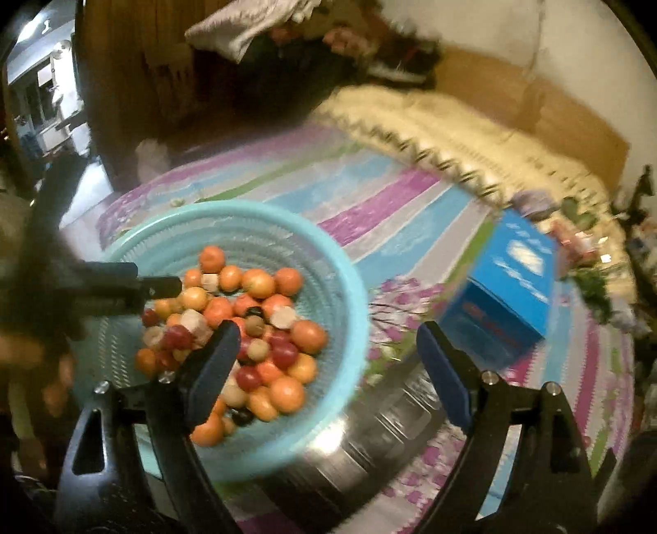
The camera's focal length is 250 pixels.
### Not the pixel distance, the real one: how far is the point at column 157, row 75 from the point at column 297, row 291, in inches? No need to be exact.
55 inches.

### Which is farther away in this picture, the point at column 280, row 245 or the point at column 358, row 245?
The point at column 358, row 245.

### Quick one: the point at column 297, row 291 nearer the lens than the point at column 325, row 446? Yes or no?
No.

